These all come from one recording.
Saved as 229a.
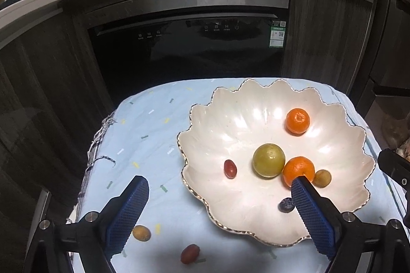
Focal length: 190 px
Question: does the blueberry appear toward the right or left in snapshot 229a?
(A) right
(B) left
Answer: A

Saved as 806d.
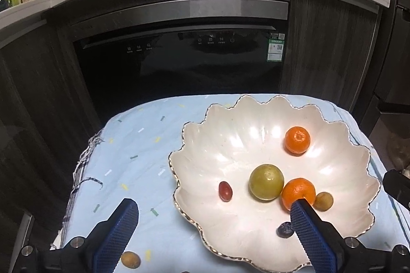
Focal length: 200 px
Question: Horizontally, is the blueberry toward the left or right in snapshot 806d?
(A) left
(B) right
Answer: B

